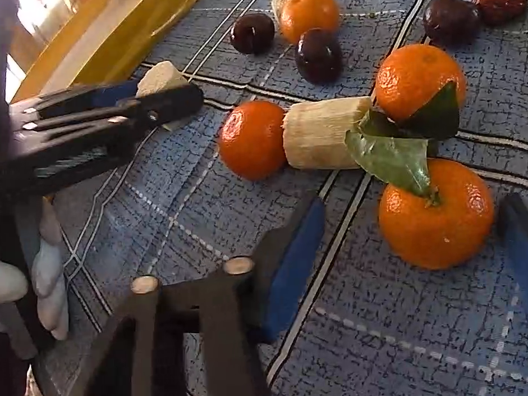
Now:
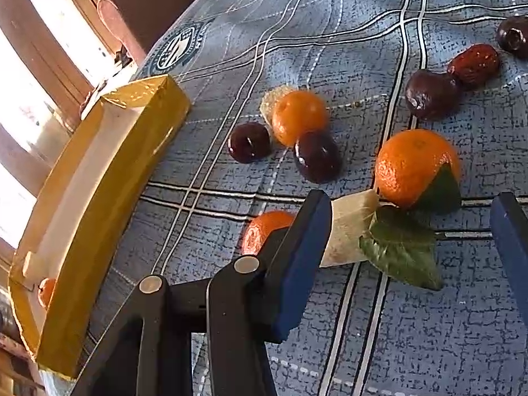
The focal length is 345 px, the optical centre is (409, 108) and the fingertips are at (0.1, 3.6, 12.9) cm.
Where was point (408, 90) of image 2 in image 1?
[427, 10]
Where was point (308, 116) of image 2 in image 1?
[319, 15]
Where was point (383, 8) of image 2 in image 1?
out of view
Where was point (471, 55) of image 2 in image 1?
out of view
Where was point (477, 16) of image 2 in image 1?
out of view
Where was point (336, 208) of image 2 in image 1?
[327, 107]
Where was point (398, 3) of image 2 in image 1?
out of view
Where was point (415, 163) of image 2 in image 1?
[420, 76]
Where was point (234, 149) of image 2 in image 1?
[236, 37]
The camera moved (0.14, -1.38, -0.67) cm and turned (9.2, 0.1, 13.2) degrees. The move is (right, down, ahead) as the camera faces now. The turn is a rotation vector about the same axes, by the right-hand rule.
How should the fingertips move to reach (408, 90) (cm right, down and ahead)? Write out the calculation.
Same point in image 1: (427, 10)
Lens distortion: too large to triangulate
Estimated depth: about 18.4 cm
Right of the camera = (x - centre x) * depth / focal length = (408 - 409) * 18.4 / 345 = -0.1 cm
Down from the camera = (y - centre y) * depth / focal length = (90 - 108) * 18.4 / 345 = -1.0 cm
Offset = (right, down, depth) - fingertips = (-0.1, -1.0, 18.4) - (0.1, 3.6, 12.9) = (-0.2, -4.6, 5.5) cm
Between the fingers? no
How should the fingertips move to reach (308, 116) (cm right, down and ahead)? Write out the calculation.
Same point in image 1: (319, 15)
Lens distortion: too large to triangulate
Estimated depth: about 19.3 cm
Right of the camera: about -5.8 cm
Down from the camera: about 0.5 cm
Offset = (right, down, depth) - fingertips = (-5.8, 0.5, 19.3) - (0.1, 3.6, 12.9) = (-5.9, -3.1, 6.4) cm
Between the fingers? no
